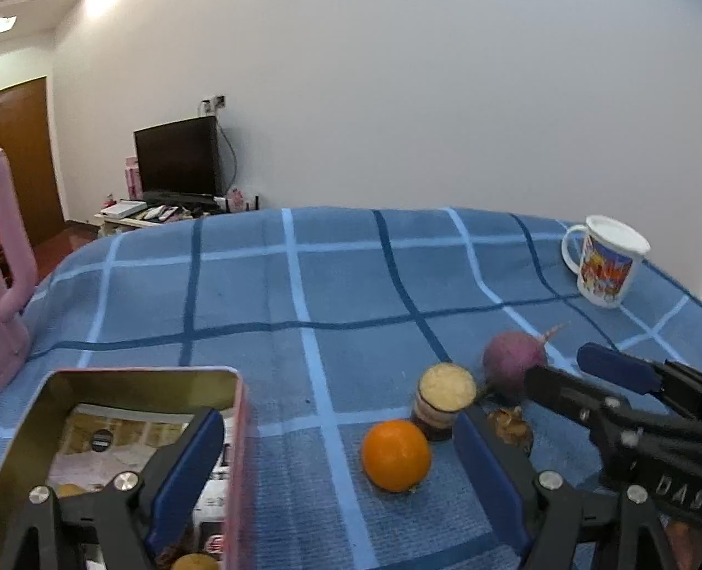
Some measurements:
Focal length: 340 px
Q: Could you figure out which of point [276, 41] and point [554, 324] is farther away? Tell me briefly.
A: My answer is point [276, 41].
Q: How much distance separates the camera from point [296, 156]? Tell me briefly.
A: That's 1476 millimetres.
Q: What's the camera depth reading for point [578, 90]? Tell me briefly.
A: 845 millimetres, roughly.
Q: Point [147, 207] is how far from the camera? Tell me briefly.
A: Around 1811 millimetres.
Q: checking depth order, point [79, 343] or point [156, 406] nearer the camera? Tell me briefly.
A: The nearer one is point [156, 406].
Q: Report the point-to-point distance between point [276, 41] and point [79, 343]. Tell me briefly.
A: Close to 1558 millimetres.
